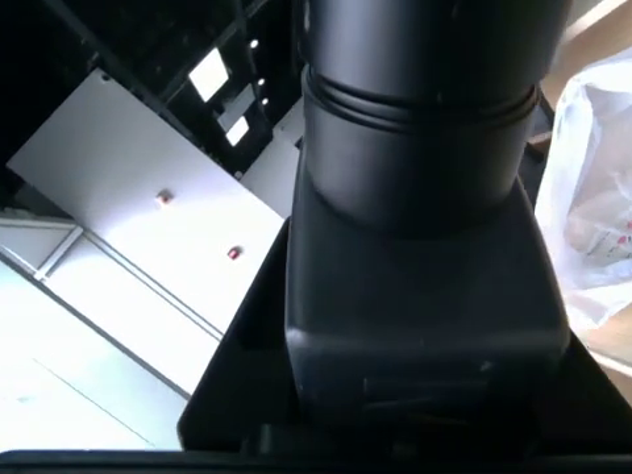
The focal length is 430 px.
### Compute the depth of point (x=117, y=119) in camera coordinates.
around 3.00 m

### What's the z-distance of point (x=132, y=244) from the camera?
around 2.99 m

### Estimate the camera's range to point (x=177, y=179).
around 3.03 m

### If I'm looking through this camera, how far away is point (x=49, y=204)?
around 3.03 m

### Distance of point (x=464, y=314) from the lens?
around 0.06 m

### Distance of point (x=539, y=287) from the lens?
around 0.06 m

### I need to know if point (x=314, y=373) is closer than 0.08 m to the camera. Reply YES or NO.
YES

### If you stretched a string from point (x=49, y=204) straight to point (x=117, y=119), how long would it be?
around 0.73 m

